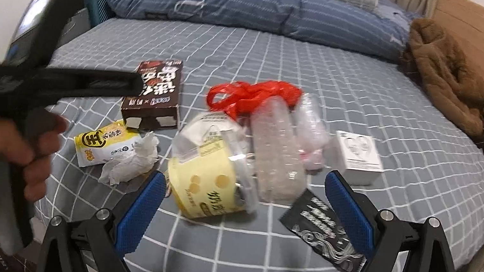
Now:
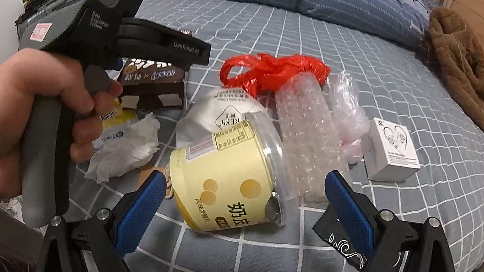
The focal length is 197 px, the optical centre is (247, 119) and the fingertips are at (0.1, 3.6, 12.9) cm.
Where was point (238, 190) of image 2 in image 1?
[213, 183]
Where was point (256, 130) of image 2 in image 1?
[227, 143]
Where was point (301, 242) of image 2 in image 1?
[269, 230]
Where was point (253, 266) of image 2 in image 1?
[231, 247]
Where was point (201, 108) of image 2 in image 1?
[191, 127]
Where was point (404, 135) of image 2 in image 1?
[368, 143]
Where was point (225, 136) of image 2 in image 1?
[206, 147]
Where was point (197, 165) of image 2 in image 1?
[187, 166]
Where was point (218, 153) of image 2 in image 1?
[201, 158]
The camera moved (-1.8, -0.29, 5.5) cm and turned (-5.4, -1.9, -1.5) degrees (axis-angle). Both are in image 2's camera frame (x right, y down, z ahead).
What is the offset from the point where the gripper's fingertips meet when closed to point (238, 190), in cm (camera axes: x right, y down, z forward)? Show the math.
Match in image 1: (213, 183)
Lens distortion: small
Without the rotation = (213, 183) rotated by (5.4, 1.9, 1.5) degrees = (219, 162)
Shift in y = 162 - 190 = -28 px
Pixels from centre = 162 - 119 = 43 px
Depth = (focal length × move down - pixels from centre × move ahead) / shift = (197 × (-0.29) - 43 × 5.5) / (-28) = (-57.13 - 236.5) / (-28) = -293.63 / (-28) = 10.5 cm
Right of the camera ≈ -0.5 cm
Down from the camera ≈ 4.0 cm
Offset = (right, down, depth) - fingertips = (-0.5, 4.0, 10.5) - (0.1, 3.6, 12.9) = (-0.6, 0.4, -2.4) cm
Between the fingers? yes
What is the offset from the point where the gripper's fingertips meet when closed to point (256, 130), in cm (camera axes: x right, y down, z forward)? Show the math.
Match in image 1: (227, 143)
Lens distortion: small
Without the rotation = (227, 143) rotated by (5.4, 1.9, 1.5) degrees = (233, 124)
Shift in x = 233 - 256 = -23 px
Pixels from centre = 233 - 247 = -14 px
Depth = (focal length × move right - pixels from centre × move ahead) / shift = (197 × (-1.8) - (-14) × 5.5) / (-23) = (-354.6 - (-77)) / (-23) = -277.6 / (-23) = 12.1 cm
Right of the camera = (x - centre x) × depth / focal length = (256 - 247) × 12.1 / 197 = 0.6 cm
Down from the camera = (y - centre y) × depth / focal length = (130 - 119) × 12.1 / 197 = 0.7 cm
Offset = (right, down, depth) - fingertips = (0.6, 0.7, 12.1) - (0.1, 3.6, 12.9) = (0.5, -2.9, -0.8) cm
Between the fingers? no
